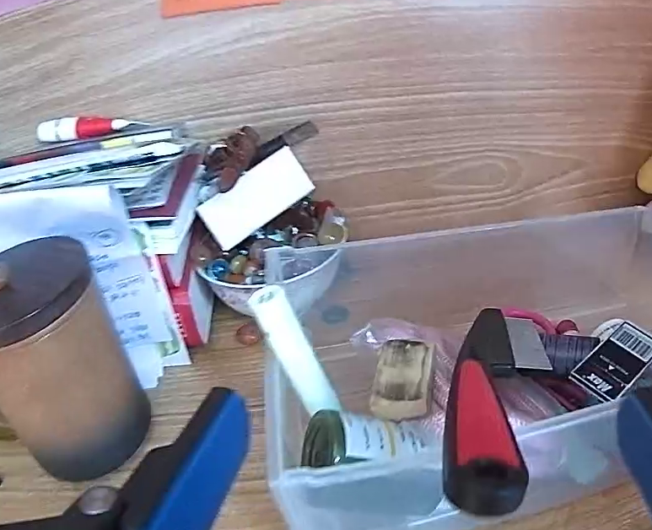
How far is pixel (203, 378) beyond pixel (317, 529) as seen from the camera?
A) 143 mm
B) 71 mm
C) 35 mm
D) 17 mm
A
How far is pixel (503, 214) beyond pixel (600, 341) as seen from the camera?
A) 189 mm
B) 96 mm
A
How far is pixel (195, 24) beyond pixel (153, 465) as seen from the camera?
A) 258 mm
B) 467 mm
C) 142 mm
D) 845 mm
A
